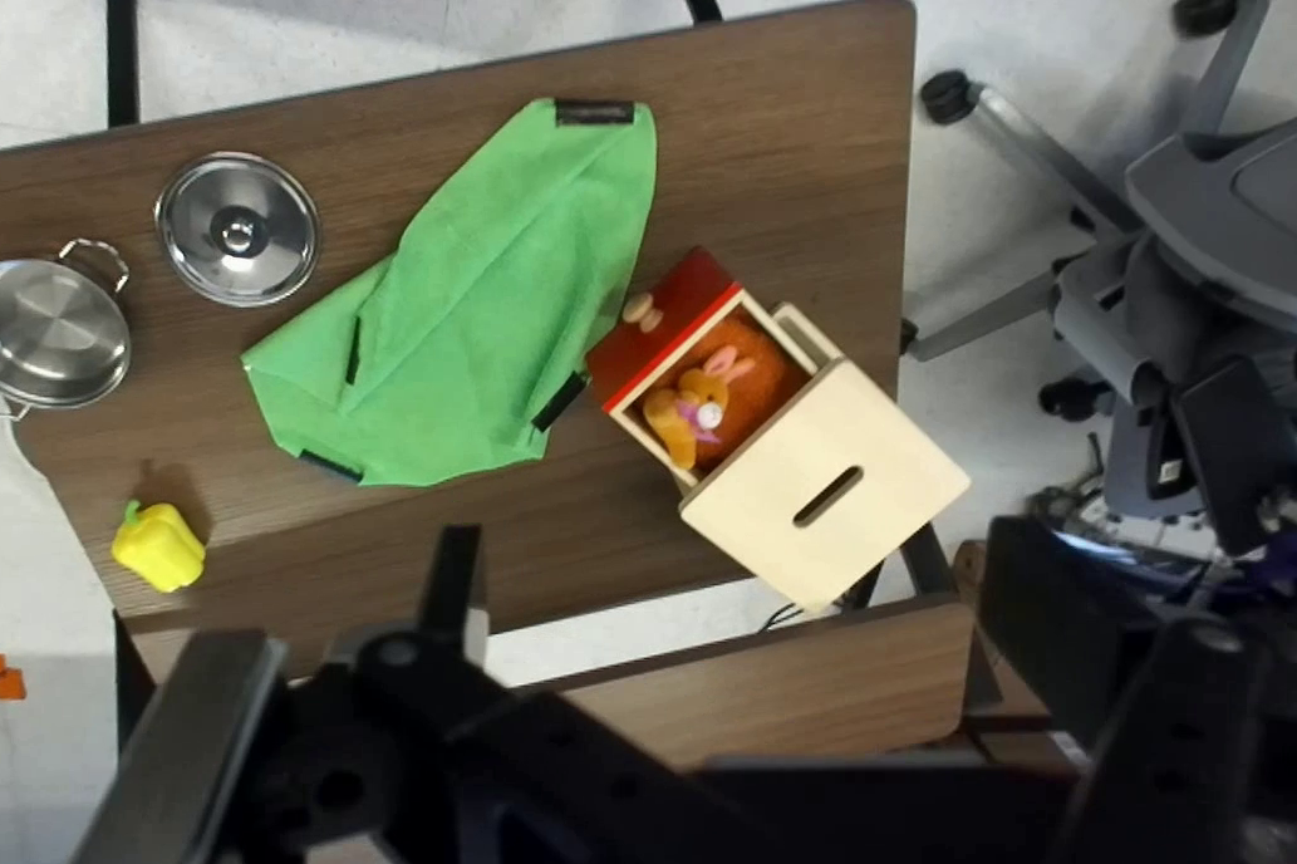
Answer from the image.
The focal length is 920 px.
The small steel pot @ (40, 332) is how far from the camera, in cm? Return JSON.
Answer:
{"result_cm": 59.1}
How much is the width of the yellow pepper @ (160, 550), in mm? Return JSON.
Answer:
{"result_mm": 67}
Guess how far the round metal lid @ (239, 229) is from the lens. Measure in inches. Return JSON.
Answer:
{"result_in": 22.8}
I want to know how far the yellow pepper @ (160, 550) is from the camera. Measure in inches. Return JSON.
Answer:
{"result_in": 25.5}
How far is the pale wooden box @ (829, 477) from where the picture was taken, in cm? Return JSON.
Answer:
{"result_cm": 56.3}
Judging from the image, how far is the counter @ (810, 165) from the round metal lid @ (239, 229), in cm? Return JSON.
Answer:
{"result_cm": 37.1}
